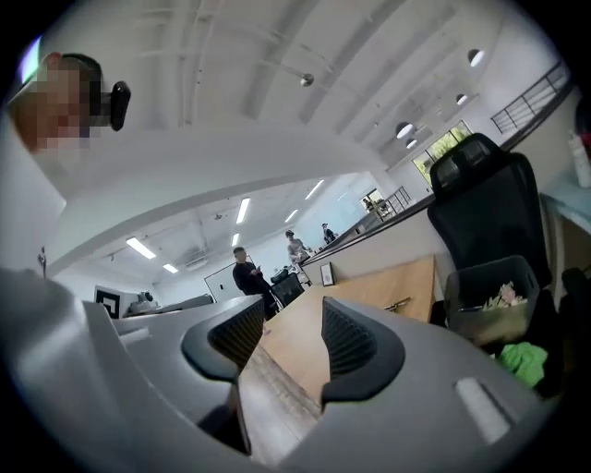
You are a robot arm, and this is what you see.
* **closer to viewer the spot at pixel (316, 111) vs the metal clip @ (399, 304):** metal clip @ (399, 304)
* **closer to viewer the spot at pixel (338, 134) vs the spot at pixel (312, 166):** spot at pixel (312, 166)
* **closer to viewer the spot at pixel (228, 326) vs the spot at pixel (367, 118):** spot at pixel (228, 326)
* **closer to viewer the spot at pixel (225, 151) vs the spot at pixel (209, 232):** spot at pixel (225, 151)
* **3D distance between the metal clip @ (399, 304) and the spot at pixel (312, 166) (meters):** 2.45
